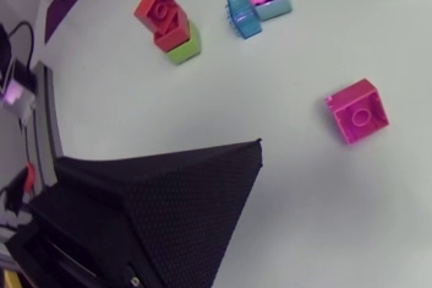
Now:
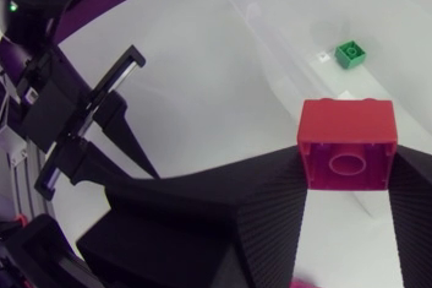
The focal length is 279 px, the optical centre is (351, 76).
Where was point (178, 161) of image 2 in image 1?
hidden
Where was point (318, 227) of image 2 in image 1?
[335, 21]
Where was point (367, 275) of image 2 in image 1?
[410, 60]
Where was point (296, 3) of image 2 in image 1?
out of view
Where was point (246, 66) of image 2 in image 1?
out of view
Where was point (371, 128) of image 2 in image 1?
moved
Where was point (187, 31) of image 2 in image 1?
out of view
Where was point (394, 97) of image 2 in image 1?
out of view
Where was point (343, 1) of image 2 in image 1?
out of view
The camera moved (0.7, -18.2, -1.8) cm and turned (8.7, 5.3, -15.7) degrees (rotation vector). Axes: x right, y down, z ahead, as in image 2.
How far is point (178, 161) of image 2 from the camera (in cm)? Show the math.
Same point in image 1: hidden, so can't triangulate
Depth by eye ≈ 28.3 cm
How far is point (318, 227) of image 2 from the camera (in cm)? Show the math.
Same point in image 1: (335, 21)
Lens distortion: too large to triangulate
Depth by eye ≈ 27.1 cm
